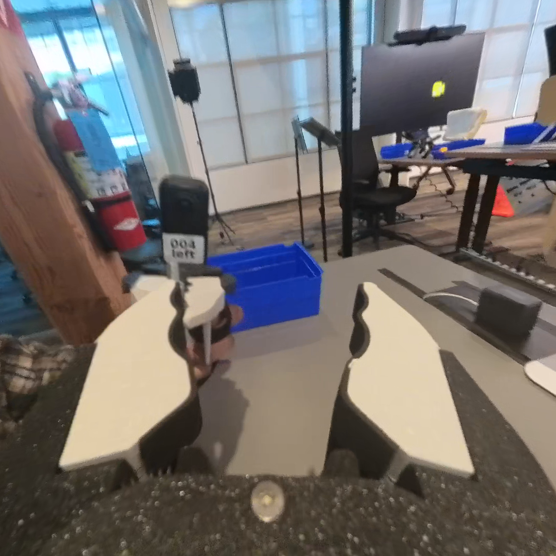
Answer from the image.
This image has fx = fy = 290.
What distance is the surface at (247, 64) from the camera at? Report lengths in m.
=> It's roughly 4.627 metres from the lens.
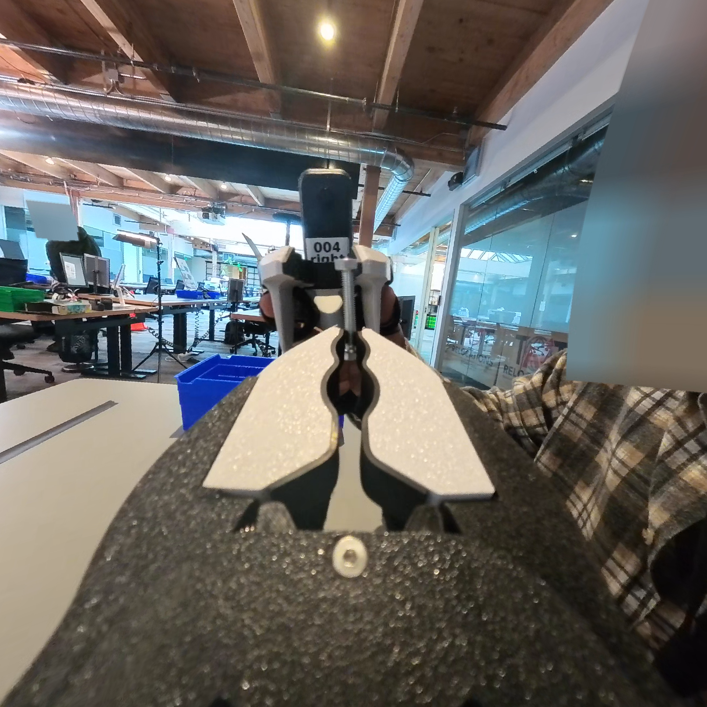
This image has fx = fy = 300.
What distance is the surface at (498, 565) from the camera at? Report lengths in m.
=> It's roughly 0.049 metres from the lens.
